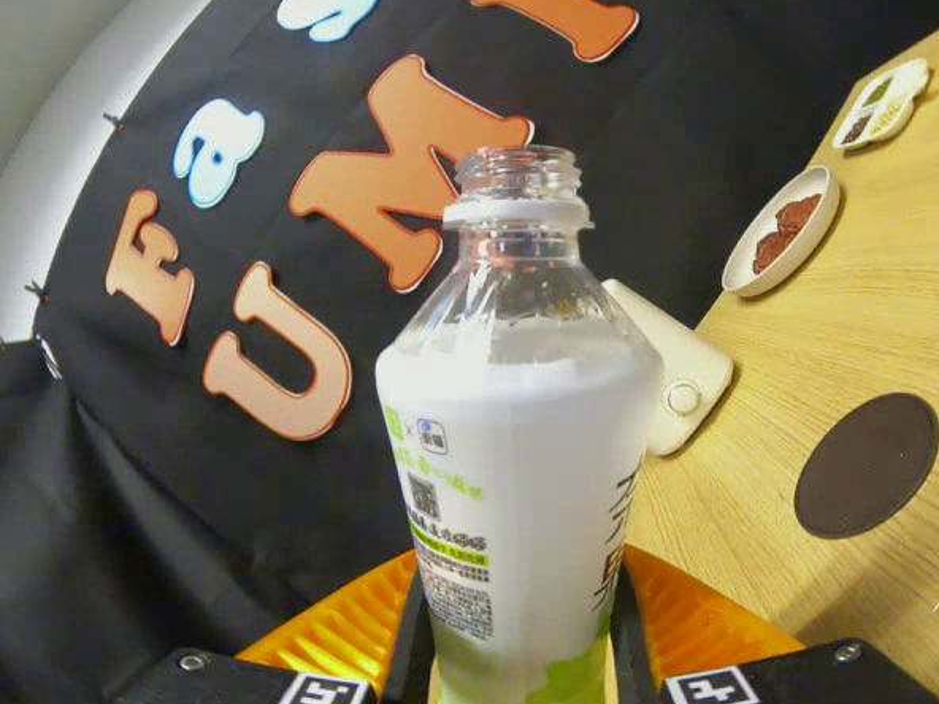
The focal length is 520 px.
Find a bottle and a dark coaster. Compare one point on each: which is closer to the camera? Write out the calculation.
Bottle: at (517, 374), depth ~ 8.1 cm
Dark coaster: at (877, 449), depth ~ 20.3 cm
Compare the depths: 8.1 < 20.3
Closer: bottle
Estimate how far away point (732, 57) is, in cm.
66.4
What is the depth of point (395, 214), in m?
0.730
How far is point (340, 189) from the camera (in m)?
0.740
